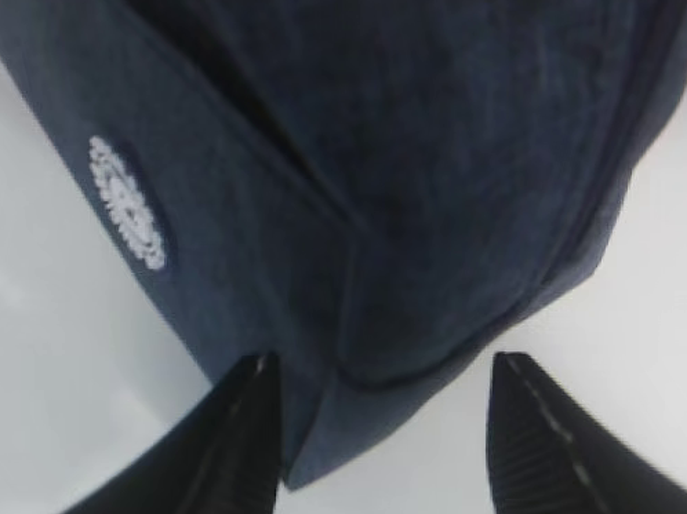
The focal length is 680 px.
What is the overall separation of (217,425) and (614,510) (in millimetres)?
49

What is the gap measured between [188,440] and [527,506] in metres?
0.048

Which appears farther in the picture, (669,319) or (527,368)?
(669,319)

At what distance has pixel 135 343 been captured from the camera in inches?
9.79

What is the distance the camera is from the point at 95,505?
0.248 feet

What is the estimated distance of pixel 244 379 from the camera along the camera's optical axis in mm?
105

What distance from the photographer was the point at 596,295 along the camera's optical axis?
0.268 metres

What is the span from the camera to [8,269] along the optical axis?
25.4 cm

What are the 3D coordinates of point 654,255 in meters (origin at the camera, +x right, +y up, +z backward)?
(0.128, 0.001, -0.276)

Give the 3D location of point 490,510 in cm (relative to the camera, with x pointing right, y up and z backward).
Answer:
(5.1, -8.8, -23.9)

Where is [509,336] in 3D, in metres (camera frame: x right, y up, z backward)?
(0.063, -0.030, -0.258)

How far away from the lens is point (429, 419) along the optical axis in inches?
9.74

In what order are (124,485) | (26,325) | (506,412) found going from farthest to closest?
(26,325) > (506,412) > (124,485)

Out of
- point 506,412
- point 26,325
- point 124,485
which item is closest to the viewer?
point 124,485

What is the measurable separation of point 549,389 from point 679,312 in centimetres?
19.7

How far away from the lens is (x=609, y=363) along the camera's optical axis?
260 millimetres

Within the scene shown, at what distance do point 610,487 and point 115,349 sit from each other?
0.669 feet

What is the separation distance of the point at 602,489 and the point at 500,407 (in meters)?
0.033

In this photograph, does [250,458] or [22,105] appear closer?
[250,458]

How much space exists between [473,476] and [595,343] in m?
0.070

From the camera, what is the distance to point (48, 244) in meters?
0.258

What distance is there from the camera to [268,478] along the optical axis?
0.109 metres
